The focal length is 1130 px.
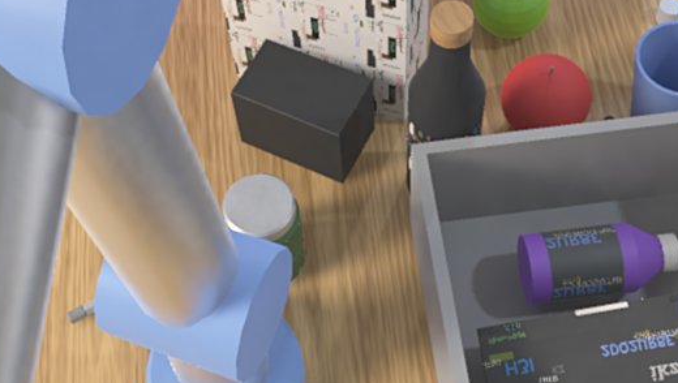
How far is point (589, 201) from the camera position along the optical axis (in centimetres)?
96.9

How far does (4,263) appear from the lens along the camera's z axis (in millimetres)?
403

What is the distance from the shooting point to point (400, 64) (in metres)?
0.947

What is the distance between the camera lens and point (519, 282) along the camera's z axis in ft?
3.086

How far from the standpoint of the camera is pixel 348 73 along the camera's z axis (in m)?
0.957

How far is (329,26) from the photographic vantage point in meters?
0.936

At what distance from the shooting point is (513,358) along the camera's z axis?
2.678 ft

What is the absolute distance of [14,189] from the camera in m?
0.400

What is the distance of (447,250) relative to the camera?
957mm
